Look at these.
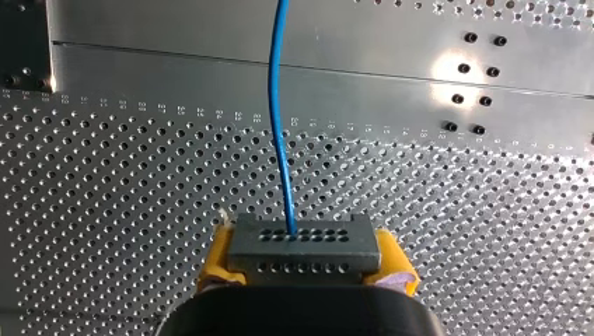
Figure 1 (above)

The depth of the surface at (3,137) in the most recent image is 45 centimeters.
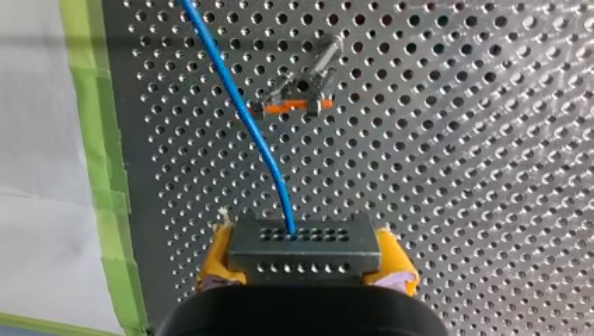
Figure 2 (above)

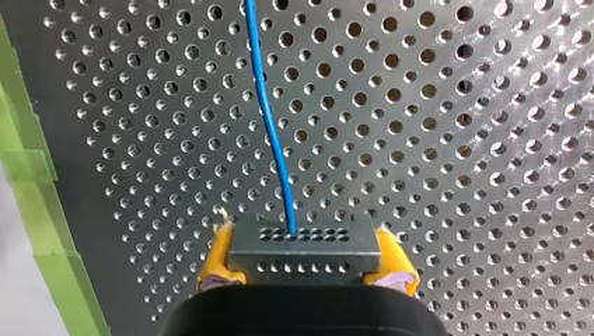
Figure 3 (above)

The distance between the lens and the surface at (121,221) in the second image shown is 46 centimeters.
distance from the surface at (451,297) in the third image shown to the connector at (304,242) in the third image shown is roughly 23 centimeters
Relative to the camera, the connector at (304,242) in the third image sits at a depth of 11 centimeters.
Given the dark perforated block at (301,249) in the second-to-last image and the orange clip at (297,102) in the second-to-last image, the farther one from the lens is the orange clip.
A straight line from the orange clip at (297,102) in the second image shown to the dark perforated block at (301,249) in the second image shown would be 10 centimeters long.
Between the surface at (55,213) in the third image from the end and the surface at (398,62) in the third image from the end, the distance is 41 centimeters.
